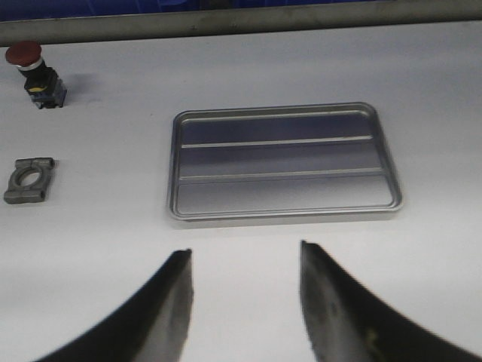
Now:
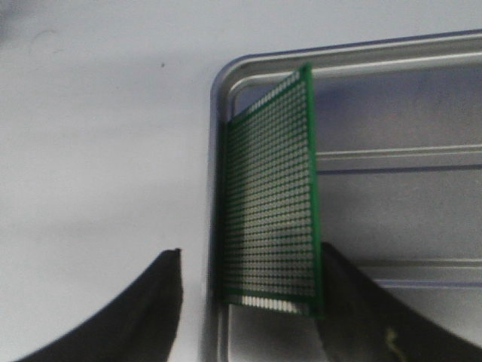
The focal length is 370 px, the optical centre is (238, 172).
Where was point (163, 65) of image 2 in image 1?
[151, 114]
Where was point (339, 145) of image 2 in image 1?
[222, 142]
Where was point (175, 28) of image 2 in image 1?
[158, 101]
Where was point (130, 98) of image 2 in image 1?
[136, 126]
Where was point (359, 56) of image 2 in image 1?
[230, 113]
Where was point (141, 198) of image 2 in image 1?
[140, 161]
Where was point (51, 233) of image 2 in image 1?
[96, 175]
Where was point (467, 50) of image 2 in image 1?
[267, 113]
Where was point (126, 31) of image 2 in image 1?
[135, 101]
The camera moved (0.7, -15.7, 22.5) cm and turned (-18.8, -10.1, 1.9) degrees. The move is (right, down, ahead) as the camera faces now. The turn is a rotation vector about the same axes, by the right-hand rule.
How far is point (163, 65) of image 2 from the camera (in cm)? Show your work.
In image 1: (151, 114)
Lens distortion: small
Without the rotation = (151, 114) rotated by (18.8, 10.1, -1.9) degrees = (208, -17)
Disparity in y = -17 - 65 = -82 px
Pixels from centre = -17 - 172 = -189 px
Depth = (focal length * move down - pixels from centre * move ahead) / disparity = (370 * (-15.7) - (-189) * 22.5) / (-82) = (-5809 - (-4252.5)) / (-82) = -1556.5 / (-82) = 19.0 cm
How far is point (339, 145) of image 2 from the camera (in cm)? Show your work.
In image 1: (222, 142)
Lens distortion: small
Without the rotation = (222, 142) rotated by (18.8, 10.1, -1.9) degrees = (286, 10)
Disparity in y = 10 - 145 = -135 px
Pixels from centre = 10 - 172 = -162 px
Depth = (focal length * move down - pixels from centre * move ahead) / disparity = (370 * (-15.7) - (-162) * 22.5) / (-135) = (-5809 - (-3645)) / (-135) = -2164 / (-135) = 16.0 cm
